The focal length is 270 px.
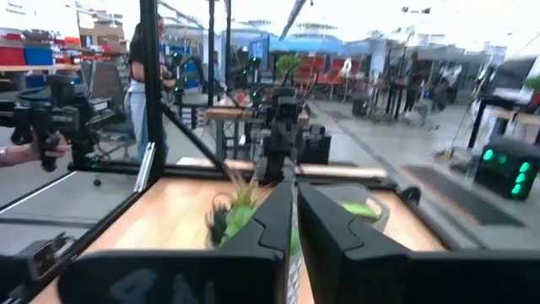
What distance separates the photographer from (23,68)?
310.3cm

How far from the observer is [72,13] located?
152.75 inches

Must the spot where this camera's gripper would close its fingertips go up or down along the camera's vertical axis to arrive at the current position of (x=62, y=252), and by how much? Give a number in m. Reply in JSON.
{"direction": "down", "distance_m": 0.161}

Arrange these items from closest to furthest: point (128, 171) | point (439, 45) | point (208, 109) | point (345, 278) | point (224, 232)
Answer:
point (345, 278) < point (224, 232) < point (128, 171) < point (208, 109) < point (439, 45)

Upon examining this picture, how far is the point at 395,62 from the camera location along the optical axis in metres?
4.930

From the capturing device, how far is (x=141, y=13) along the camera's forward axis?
715mm

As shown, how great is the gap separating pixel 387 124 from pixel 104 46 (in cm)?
520.2

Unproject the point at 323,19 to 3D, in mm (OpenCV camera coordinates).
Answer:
(984, -2338, 4858)

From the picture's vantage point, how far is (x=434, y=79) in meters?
4.802

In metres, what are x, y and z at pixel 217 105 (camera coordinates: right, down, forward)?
(-0.407, -0.363, 2.195)

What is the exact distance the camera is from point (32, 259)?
0.407 meters

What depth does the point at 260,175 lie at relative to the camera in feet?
2.736

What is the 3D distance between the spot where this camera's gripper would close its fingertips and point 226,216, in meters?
0.253

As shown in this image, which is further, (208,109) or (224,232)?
(208,109)

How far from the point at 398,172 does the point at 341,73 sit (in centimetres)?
253.6

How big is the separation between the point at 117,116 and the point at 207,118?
3.420 ft

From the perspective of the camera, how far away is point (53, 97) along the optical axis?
70.9 cm

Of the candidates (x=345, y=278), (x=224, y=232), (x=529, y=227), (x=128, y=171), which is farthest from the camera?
(x=529, y=227)

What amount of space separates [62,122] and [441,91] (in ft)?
18.167

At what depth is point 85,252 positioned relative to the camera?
503 mm

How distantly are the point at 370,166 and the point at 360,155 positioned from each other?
390 millimetres

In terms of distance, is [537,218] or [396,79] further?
[396,79]

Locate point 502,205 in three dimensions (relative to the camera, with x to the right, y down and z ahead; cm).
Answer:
(231.8, 54.4, 268.9)

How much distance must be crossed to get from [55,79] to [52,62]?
369.7 centimetres

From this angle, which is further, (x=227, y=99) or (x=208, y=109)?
(x=227, y=99)

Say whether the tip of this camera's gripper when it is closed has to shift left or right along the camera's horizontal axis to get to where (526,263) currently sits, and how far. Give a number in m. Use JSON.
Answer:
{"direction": "right", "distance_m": 0.023}

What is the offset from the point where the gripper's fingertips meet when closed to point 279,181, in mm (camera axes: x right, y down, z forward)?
(24, 73, 722)
